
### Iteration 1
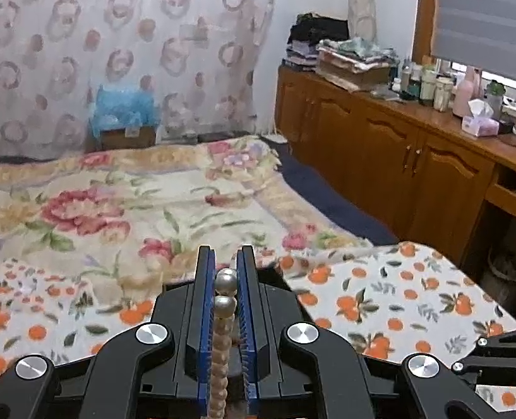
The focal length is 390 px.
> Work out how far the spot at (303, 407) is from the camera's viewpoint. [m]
0.07 meters.
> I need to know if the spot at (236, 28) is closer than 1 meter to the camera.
No.
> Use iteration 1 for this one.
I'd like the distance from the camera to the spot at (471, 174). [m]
1.33 meters.
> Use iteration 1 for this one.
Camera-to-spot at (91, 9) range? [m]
1.68 meters.

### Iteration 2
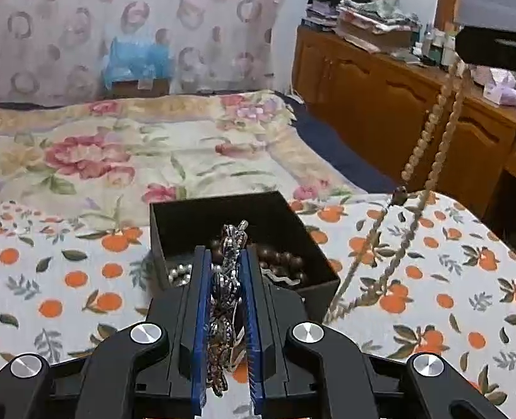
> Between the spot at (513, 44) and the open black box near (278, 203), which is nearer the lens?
The spot at (513, 44).
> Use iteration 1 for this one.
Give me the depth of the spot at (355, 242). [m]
1.10 meters.

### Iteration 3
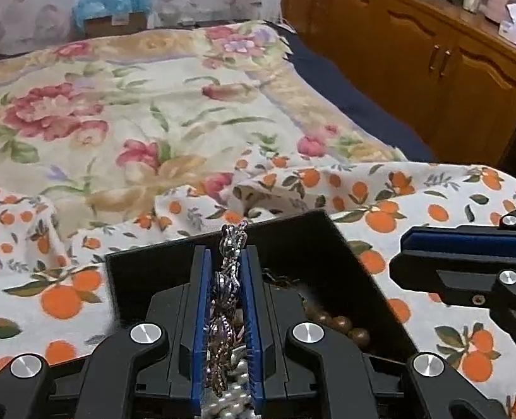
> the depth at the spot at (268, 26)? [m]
1.32 meters.
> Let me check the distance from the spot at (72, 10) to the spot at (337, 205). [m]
1.70 meters.
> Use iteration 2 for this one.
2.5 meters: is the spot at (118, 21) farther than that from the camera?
No.
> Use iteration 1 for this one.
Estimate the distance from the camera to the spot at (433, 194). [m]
1.51 meters.
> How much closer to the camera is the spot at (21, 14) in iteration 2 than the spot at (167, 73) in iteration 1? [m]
0.54 meters.
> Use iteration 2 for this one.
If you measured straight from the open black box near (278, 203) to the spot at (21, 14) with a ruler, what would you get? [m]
1.90 meters.
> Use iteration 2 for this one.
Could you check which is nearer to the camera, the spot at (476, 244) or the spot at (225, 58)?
The spot at (476, 244).
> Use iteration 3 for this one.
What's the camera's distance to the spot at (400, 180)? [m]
0.49 meters.
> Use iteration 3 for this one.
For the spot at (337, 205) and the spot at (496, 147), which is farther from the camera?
The spot at (496, 147).
